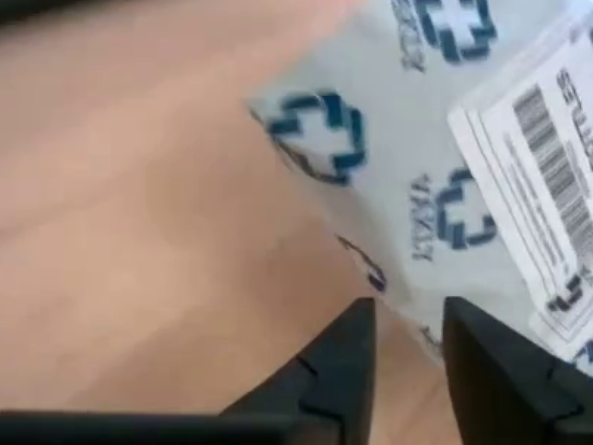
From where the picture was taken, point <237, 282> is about 7 inches away.
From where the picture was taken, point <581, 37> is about 6 inches away.
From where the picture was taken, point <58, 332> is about 6 inches away.
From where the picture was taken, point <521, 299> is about 6 inches away.
